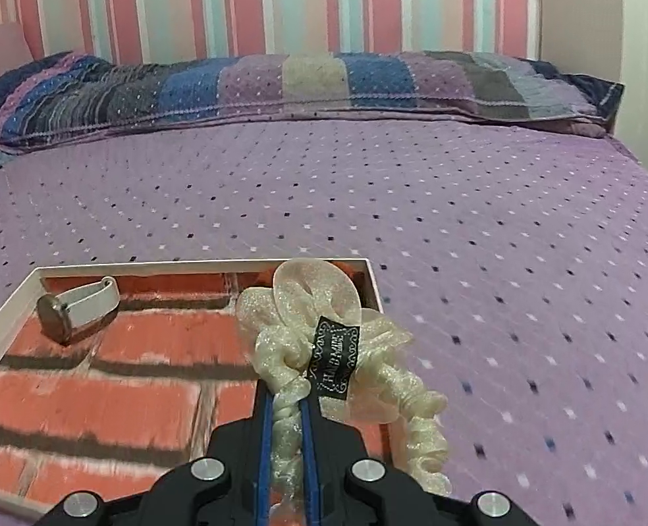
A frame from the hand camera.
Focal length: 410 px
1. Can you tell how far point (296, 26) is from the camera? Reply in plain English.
141 cm, roughly.
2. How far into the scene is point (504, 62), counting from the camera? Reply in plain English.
Estimated at 119 cm.
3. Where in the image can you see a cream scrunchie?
(314, 320)
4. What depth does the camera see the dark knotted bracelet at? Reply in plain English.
I'd need a view that shows the dark knotted bracelet, and this one doesn't.
